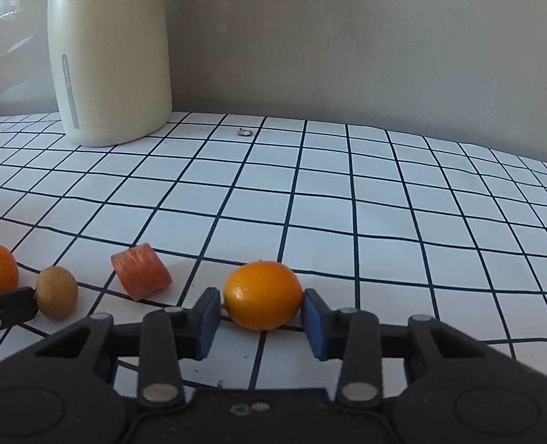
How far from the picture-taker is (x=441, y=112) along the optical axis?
0.362m

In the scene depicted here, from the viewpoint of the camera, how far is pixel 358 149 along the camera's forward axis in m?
0.326

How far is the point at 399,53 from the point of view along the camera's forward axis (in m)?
0.332

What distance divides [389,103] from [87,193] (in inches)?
13.25

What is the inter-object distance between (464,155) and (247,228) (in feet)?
0.885

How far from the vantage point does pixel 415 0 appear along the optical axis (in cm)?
29.1

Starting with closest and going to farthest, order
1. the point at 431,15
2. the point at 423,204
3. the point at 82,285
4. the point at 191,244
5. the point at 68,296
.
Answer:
the point at 68,296, the point at 82,285, the point at 191,244, the point at 423,204, the point at 431,15

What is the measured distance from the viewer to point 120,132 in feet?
1.013

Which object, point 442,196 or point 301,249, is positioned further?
point 442,196

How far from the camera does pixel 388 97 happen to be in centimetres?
36.5

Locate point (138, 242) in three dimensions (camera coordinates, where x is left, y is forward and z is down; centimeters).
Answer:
(8.7, 20.8, 1.4)

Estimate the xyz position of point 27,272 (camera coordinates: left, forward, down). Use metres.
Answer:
(0.159, 0.177, 0.034)

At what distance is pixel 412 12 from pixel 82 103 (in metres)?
0.362

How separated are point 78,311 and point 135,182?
0.134 metres

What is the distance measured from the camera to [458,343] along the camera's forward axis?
2.92 inches

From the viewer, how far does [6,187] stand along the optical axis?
9.98 inches

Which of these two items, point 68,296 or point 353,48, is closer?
point 68,296

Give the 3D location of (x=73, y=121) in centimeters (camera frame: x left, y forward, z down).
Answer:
(20.4, 29.2, -10.2)

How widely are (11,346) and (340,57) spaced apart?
1.308ft

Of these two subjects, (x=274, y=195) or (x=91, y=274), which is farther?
(x=274, y=195)

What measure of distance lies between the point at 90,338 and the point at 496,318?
0.667 ft

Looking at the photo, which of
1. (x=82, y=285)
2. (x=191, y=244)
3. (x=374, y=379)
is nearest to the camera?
(x=374, y=379)

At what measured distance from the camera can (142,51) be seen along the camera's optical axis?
279 millimetres
